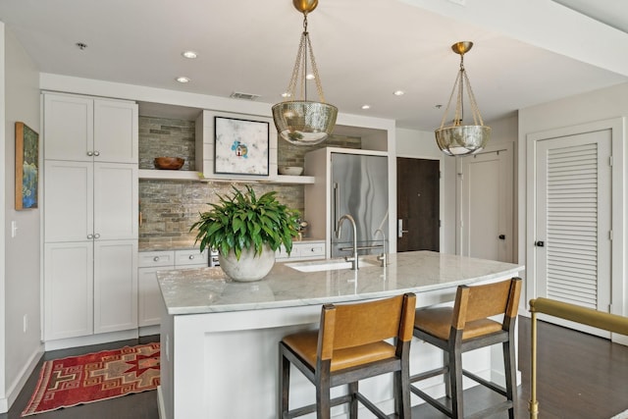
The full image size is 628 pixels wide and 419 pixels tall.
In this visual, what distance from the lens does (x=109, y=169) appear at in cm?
362

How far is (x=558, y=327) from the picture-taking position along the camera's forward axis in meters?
4.10

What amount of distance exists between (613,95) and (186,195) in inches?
186

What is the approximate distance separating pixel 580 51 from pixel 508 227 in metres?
2.71

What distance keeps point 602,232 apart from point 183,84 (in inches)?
179

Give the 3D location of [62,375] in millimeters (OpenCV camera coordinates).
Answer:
(-2008, 1323, 2939)

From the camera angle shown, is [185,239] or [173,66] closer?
[173,66]

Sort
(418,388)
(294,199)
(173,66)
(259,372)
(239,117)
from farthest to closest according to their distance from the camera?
(294,199) → (239,117) → (173,66) → (418,388) → (259,372)

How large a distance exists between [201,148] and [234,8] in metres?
2.10

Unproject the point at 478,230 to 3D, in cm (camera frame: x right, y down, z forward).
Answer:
(249, 31, 559)

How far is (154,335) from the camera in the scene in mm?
3859

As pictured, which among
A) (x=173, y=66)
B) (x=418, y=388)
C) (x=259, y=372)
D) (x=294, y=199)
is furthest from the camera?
(x=294, y=199)

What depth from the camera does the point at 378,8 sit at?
7.37 ft

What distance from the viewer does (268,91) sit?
389 cm

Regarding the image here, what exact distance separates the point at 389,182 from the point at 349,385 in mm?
3364

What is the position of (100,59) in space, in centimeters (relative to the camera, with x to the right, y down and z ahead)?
(-177, -125, 306)

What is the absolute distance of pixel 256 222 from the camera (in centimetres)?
195

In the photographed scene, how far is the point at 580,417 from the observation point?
7.68ft

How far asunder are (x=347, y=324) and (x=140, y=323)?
296cm

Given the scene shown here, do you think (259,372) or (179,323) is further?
(259,372)

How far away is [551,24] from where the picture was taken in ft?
9.02

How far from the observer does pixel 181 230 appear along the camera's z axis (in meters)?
4.46

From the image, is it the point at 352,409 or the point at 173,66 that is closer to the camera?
the point at 352,409
